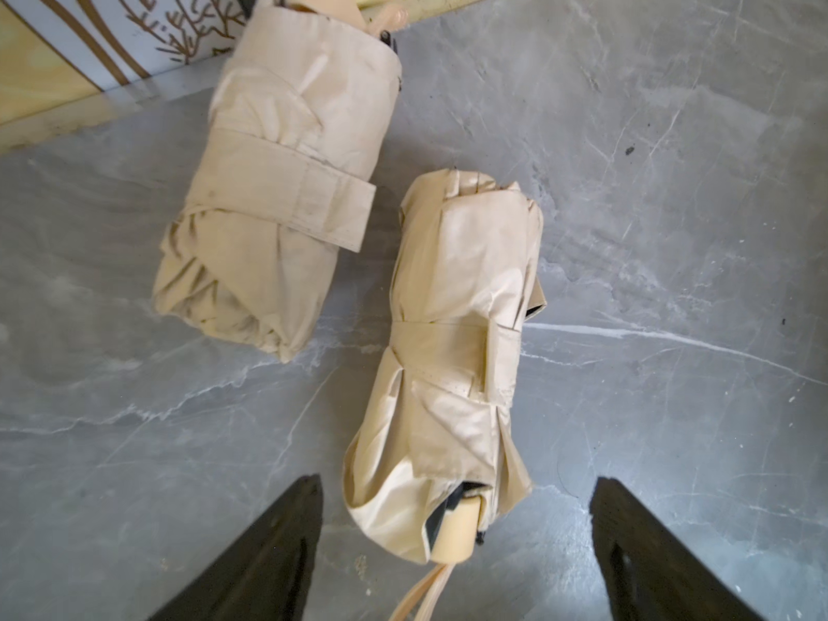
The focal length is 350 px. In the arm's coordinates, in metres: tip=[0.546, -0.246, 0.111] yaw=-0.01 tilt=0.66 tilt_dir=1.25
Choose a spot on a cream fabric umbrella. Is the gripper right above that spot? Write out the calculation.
Cream fabric umbrella: at (306, 93)
Spot straight below the gripper: (428, 456)
Error right in the image ~ -0.052 m
Error up in the image ~ 0.137 m
Image right, in the arm's axes = (cos(yaw), sin(yaw)) = (cos(-0.01), sin(-0.01)) = (1.000, -0.010)
Image up, in the arm's axes = (-sin(yaw), cos(yaw)) = (0.010, 1.000)
Move = error right * image right + error up * image up = -0.052 * (1.000, -0.010) + 0.137 * (0.010, 1.000) = (-0.051, 0.138) m
Target = tip + move = (0.546, -0.246) + (-0.051, 0.138) = (0.495, -0.108) m
Length of the move = sqrt((-0.051)**2 + 0.138**2) = 0.147 m
Lined up (within 0.02 m)? 0.147 >= 0.02, so no
